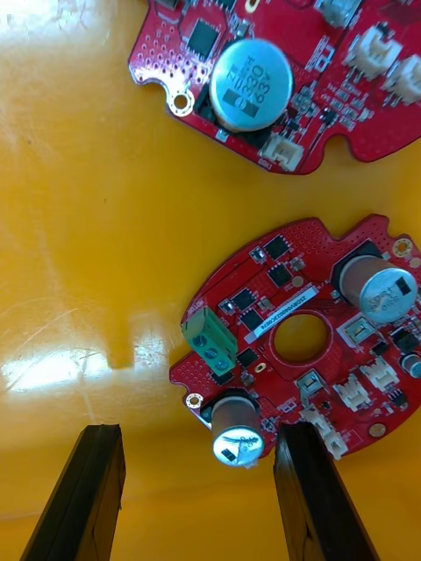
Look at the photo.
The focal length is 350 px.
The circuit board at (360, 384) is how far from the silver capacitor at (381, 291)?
1.6 in.
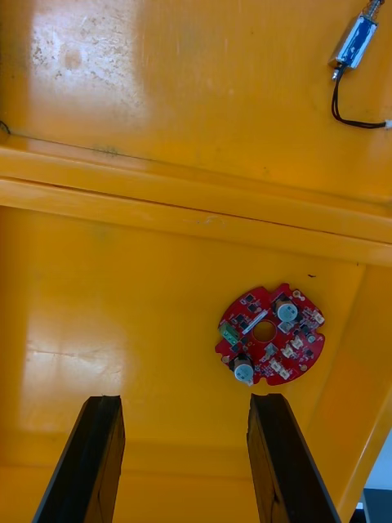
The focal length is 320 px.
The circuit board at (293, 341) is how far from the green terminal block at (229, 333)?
2.3 in.
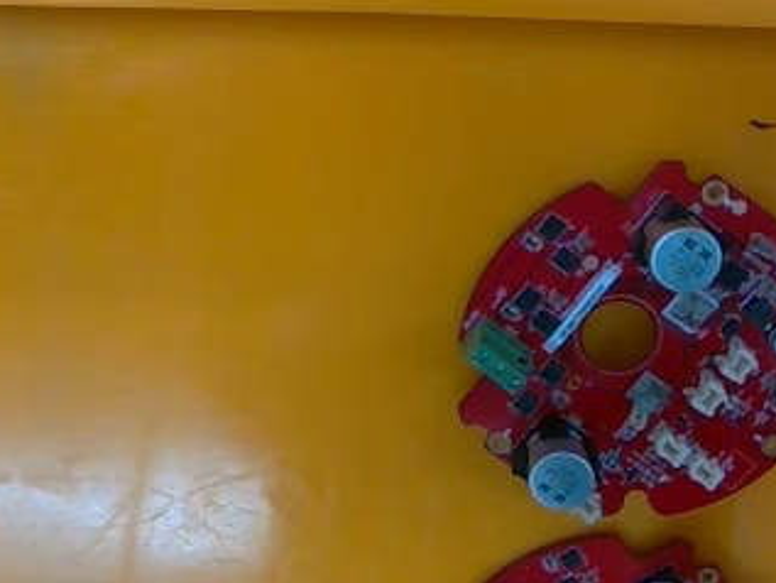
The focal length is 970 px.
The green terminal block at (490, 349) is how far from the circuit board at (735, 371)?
2.4 in.
